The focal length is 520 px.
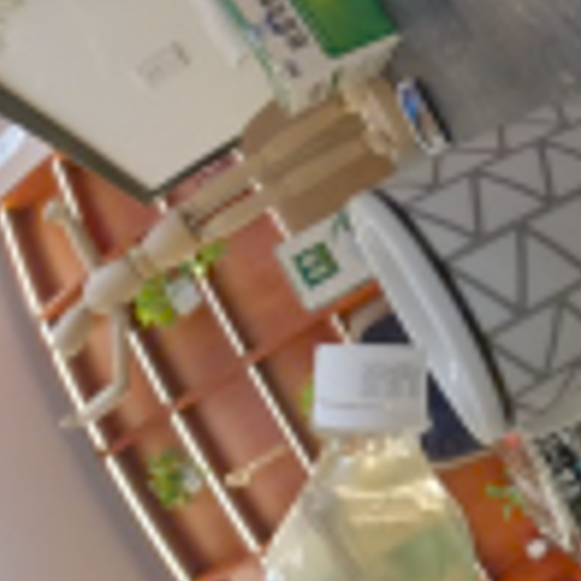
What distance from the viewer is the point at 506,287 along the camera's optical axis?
0.332ft

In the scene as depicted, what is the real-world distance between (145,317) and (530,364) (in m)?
2.314

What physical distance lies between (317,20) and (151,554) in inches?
103.31

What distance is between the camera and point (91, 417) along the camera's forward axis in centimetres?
39.4

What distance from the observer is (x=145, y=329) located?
258.4 centimetres

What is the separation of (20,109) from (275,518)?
7.233ft

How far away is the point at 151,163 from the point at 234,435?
5.238 ft

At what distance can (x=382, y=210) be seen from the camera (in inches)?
4.71

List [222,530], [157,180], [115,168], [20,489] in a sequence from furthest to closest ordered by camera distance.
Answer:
[222,530]
[20,489]
[157,180]
[115,168]

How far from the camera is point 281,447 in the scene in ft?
7.788

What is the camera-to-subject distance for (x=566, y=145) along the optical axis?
108mm

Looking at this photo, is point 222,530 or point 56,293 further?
point 56,293

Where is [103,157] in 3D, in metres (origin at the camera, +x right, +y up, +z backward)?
(-0.428, 0.320, -1.105)

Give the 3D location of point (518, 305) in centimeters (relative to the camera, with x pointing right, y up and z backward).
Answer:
(4.7, -0.2, -10.1)

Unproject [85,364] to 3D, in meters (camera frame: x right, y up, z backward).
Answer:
(-1.119, -0.348, -2.646)

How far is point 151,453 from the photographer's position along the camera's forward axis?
98.43 inches

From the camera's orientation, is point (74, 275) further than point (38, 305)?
Yes

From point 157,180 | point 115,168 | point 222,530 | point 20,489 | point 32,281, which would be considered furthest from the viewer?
point 32,281

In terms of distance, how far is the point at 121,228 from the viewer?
2.683m

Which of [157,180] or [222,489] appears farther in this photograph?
[222,489]

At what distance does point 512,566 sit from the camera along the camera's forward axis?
7.163 feet

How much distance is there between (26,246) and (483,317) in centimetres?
317.6

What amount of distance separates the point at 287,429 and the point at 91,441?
1.015m
